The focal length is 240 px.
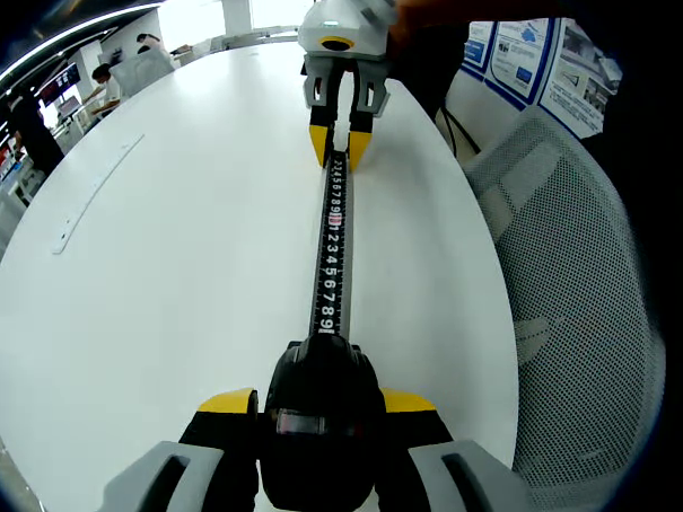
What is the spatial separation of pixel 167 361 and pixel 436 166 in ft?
1.190

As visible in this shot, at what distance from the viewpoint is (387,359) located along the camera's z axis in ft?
0.514

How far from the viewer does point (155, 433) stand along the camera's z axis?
0.103 m

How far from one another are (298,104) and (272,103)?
54mm

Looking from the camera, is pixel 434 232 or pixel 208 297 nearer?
pixel 208 297

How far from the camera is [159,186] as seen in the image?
24.4 cm

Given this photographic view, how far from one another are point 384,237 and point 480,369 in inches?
5.62

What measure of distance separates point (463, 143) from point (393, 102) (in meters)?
1.892

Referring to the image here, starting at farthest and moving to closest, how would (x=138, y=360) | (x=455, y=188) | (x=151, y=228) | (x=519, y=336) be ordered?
(x=455, y=188) > (x=151, y=228) > (x=519, y=336) > (x=138, y=360)

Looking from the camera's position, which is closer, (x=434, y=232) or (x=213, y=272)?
(x=213, y=272)

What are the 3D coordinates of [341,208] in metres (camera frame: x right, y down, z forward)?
(0.000, -0.045, 0.220)

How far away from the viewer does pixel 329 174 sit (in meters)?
0.244

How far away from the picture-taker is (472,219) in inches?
9.35

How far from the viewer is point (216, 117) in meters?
0.351

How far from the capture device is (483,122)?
156.4 centimetres

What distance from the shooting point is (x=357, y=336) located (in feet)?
0.539

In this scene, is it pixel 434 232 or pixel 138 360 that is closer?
pixel 138 360

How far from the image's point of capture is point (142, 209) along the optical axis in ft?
0.729

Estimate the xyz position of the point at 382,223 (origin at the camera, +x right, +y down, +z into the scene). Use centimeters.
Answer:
(3.8, -3.0, 22.2)

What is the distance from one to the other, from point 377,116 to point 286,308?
20.9 centimetres

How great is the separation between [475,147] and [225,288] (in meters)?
2.281

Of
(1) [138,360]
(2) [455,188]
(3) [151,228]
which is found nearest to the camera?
(1) [138,360]

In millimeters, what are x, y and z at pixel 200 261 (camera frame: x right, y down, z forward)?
(-127, 3, 189)
